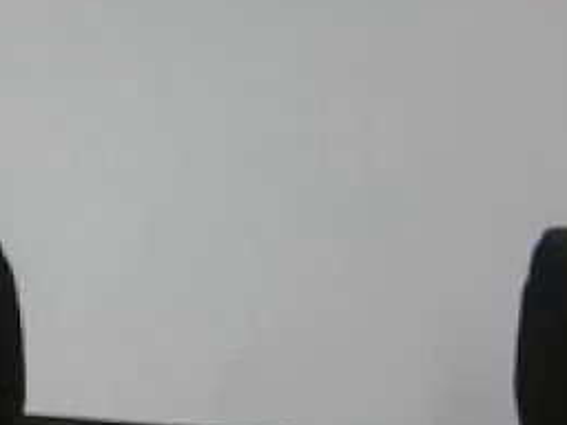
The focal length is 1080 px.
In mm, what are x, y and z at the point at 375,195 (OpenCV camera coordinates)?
(29, -5, 349)

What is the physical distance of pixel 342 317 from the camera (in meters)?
0.337

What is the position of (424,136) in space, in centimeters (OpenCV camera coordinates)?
(4.6, -2.5, 35.6)

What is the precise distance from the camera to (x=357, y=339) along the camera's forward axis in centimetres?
33.4

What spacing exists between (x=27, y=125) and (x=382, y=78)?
12.0 cm

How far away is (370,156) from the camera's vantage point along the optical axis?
13.95 inches

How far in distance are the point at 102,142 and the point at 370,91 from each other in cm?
9.1

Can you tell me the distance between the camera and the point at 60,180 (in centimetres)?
35.6

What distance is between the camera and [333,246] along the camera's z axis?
344mm

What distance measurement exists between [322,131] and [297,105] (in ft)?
0.042

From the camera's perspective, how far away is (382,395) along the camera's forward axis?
32.8cm

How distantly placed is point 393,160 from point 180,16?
0.300 feet

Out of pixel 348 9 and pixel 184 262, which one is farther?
pixel 348 9

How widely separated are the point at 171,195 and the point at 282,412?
0.077 meters

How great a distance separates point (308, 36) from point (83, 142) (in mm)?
85

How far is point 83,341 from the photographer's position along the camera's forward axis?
338mm

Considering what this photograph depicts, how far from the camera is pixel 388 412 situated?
1.073 ft

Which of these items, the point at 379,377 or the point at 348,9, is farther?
the point at 348,9

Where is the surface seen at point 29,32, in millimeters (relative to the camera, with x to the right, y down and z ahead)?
(-89, -63, 377)

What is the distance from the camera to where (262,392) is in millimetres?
330
